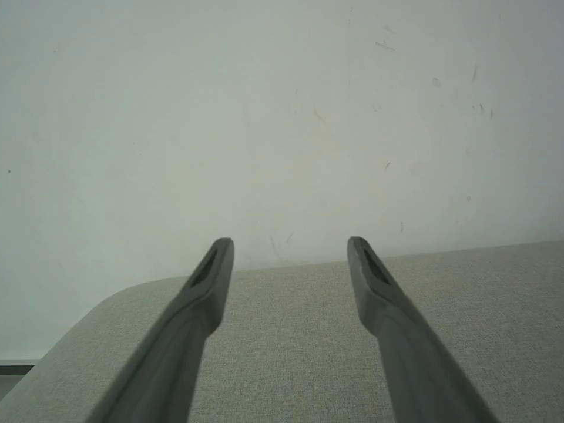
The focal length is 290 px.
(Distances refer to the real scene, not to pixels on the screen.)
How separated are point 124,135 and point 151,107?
78mm

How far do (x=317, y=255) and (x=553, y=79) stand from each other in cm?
52.6

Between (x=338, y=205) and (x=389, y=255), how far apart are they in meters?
0.158

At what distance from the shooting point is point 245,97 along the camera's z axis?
491mm

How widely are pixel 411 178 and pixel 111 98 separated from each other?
0.561 m

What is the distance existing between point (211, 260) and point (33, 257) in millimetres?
810

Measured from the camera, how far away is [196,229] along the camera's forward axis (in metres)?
0.615

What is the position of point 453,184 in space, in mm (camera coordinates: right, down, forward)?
(325, -50, 521)

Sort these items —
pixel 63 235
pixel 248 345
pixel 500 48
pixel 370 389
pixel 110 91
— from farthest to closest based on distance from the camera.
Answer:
1. pixel 63 235
2. pixel 110 91
3. pixel 500 48
4. pixel 248 345
5. pixel 370 389

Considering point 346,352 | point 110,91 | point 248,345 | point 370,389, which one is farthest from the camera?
point 110,91

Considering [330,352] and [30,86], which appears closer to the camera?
[330,352]

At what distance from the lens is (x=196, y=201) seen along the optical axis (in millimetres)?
587

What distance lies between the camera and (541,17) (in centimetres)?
39.2

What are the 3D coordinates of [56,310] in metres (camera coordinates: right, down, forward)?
(-0.572, 0.252, 0.752)

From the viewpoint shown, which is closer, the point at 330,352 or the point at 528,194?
the point at 330,352

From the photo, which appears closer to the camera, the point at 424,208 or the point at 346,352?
the point at 346,352

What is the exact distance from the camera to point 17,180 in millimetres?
600

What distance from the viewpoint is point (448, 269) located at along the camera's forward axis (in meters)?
0.366

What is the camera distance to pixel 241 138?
1.715 feet

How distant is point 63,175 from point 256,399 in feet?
1.900

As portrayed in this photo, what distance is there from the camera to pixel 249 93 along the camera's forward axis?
0.488 metres

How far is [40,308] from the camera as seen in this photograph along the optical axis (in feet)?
2.475

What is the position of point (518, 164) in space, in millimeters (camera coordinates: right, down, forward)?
(436, -87, 492)
